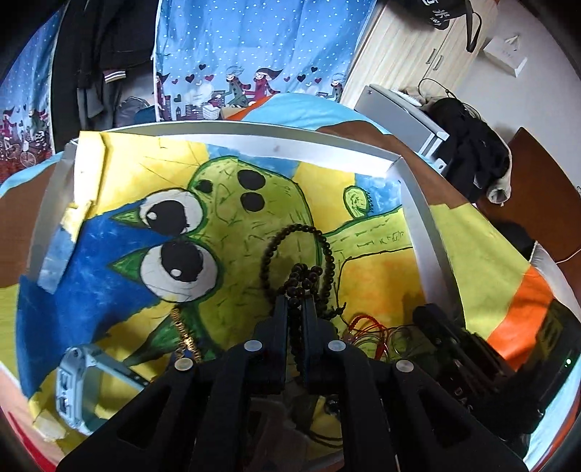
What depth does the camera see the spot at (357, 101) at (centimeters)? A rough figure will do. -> 76 cm
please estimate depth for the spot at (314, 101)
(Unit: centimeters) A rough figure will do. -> 33 cm
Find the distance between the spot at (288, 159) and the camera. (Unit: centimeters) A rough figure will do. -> 20 cm
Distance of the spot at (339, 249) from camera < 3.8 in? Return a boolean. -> False
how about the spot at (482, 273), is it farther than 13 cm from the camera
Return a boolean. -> True
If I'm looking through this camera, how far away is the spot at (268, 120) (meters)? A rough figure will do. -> 0.32 m
